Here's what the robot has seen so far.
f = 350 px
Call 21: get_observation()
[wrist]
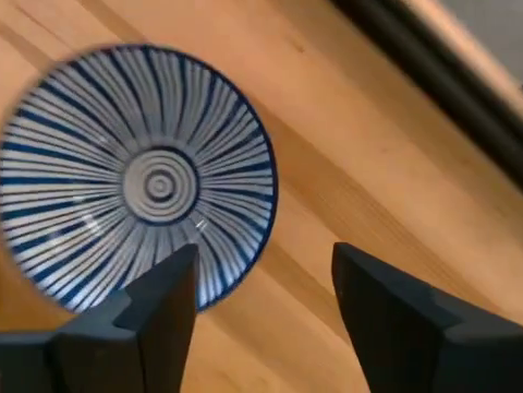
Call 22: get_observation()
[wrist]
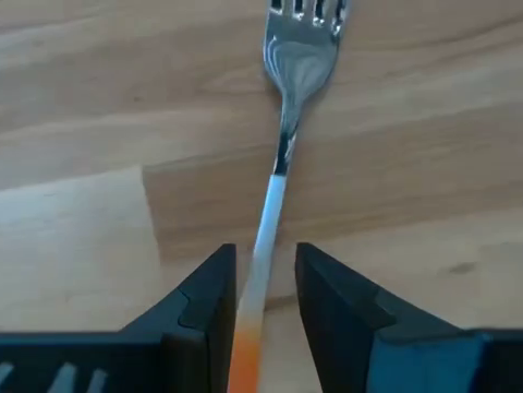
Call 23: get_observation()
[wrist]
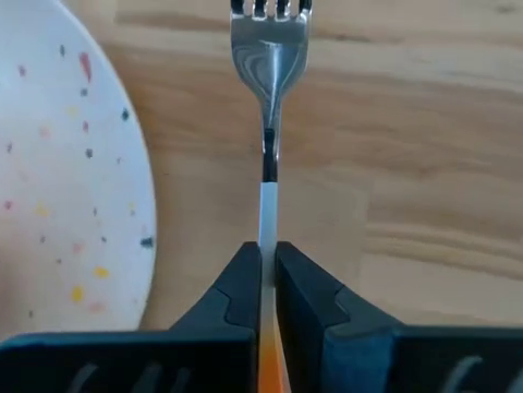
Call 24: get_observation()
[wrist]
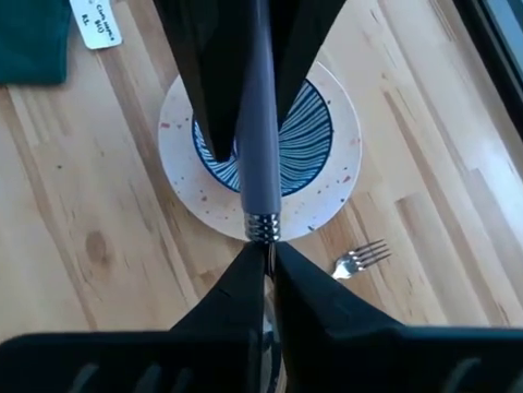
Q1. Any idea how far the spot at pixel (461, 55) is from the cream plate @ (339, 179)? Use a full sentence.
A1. Taking depth into account, the spot at pixel (461, 55) and the cream plate @ (339, 179) are 229 millimetres apart.

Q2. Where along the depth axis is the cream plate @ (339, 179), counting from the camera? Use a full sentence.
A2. The cream plate @ (339, 179) is at a depth of 367 millimetres.

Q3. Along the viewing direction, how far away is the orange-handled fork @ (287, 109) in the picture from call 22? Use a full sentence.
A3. The camera is separated from the orange-handled fork @ (287, 109) in the picture from call 22 by 109 millimetres.

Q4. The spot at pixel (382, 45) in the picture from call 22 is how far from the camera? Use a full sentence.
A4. The spot at pixel (382, 45) in the picture from call 22 has a depth from the camera of 111 millimetres.

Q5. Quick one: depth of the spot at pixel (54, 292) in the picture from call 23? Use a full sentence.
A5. Along the camera's viewing axis, the spot at pixel (54, 292) in the picture from call 23 is 132 millimetres out.

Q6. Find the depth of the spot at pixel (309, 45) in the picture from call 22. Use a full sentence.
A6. The distance from the camera to the spot at pixel (309, 45) in the picture from call 22 is 108 millimetres.

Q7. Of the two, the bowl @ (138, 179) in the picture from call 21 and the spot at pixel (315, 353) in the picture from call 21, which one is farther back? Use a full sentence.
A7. Of the pair the bowl @ (138, 179) in the picture from call 21 and the spot at pixel (315, 353) in the picture from call 21, the one farther out is the spot at pixel (315, 353) in the picture from call 21.

